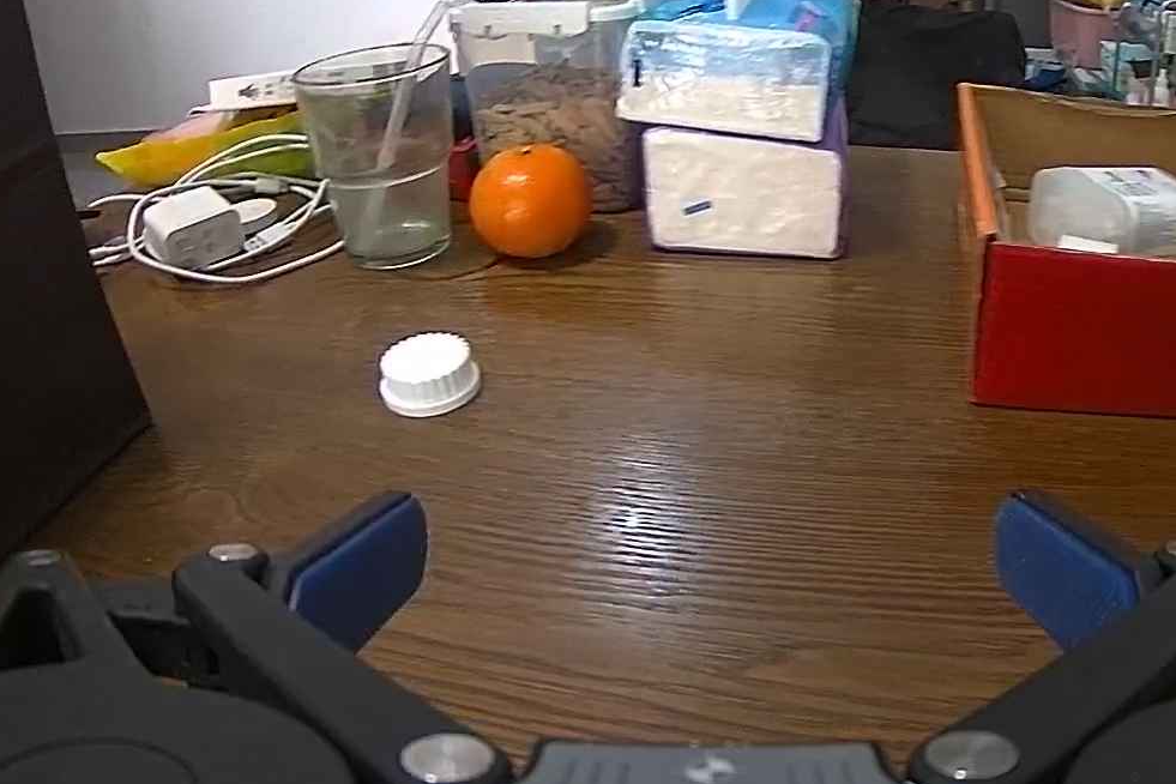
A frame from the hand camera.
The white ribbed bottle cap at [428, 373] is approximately 4.1 centimeters in width.
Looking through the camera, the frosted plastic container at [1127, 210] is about 41.7 centimeters away.
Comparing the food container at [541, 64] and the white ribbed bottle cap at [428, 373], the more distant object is the food container.
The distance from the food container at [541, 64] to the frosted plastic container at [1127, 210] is 32.6 centimeters.
